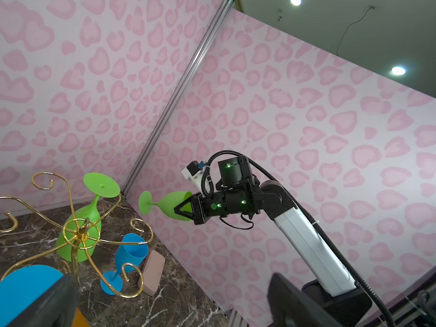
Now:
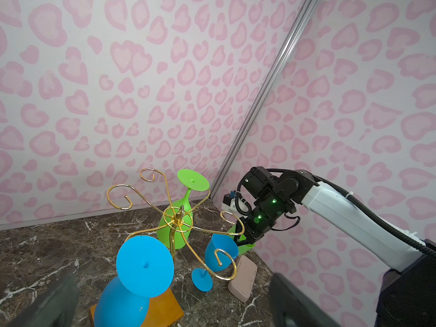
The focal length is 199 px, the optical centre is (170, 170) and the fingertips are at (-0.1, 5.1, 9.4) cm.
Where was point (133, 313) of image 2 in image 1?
out of view
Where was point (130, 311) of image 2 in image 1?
out of view
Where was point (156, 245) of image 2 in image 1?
[49, 276]
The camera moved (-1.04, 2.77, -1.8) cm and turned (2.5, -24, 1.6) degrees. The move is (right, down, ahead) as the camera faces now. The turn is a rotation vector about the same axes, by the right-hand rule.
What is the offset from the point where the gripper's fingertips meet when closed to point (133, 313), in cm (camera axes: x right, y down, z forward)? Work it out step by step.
Match in image 1: out of view, so can't triangulate
Estimated depth: about 28.7 cm
Right of the camera: about -5.3 cm
Down from the camera: about 19.2 cm
From the fingertips = (right, down, depth) - fingertips = (-5.3, 19.2, 28.7) - (-0.1, 5.1, 9.4) = (-5.2, 14.1, 19.3) cm
Is that point where the fingertips would close? no
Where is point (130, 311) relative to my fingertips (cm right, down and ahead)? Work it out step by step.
Match in image 1: out of view, so can't triangulate
Estimated depth: about 28.5 cm
Right of the camera: about -5.7 cm
Down from the camera: about 18.9 cm
From the fingertips = (right, down, depth) - fingertips = (-5.7, 18.9, 28.5) - (-0.1, 5.1, 9.4) = (-5.6, 13.8, 19.1) cm
Is that point where the fingertips would close? no
